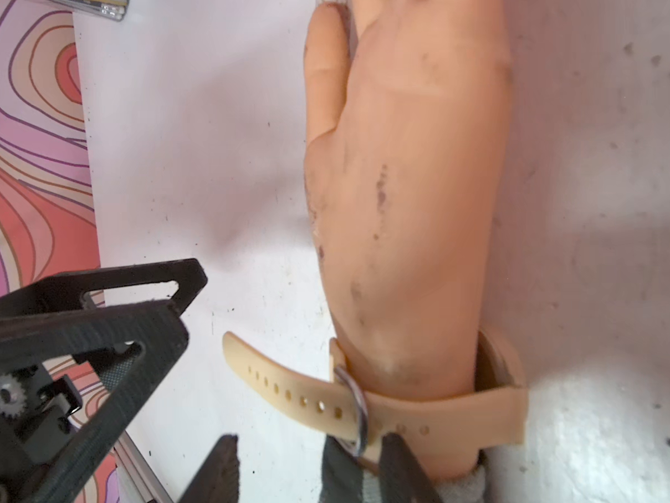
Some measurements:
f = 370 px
Prompt: Tell me how far into the scene the metal buckle seen at (364, 415) sits, measured from the camera.
[A] 5.7 cm
[B] 10.1 cm
[C] 3.2 cm
Response: B

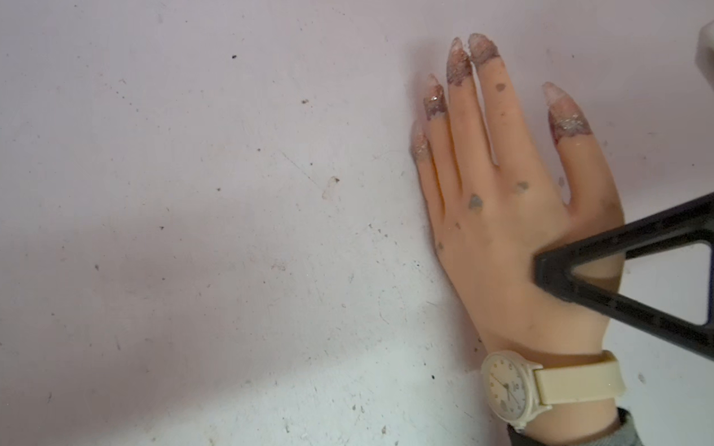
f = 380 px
Prompt: Tell me how far into the scene the surface at (245, 95) sits, measured from the camera.
[A] 40.0 cm
[B] 12.7 cm
[C] 7.1 cm
[D] 22.5 cm
Response: D

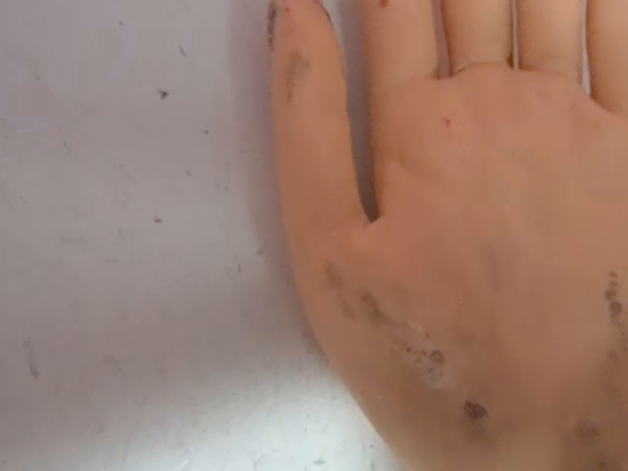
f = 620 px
Prompt: Tell me how far into the scene the surface at (244, 172) sits, measured from the camera.
[A] 14.7 cm
[B] 7.0 cm
Response: A

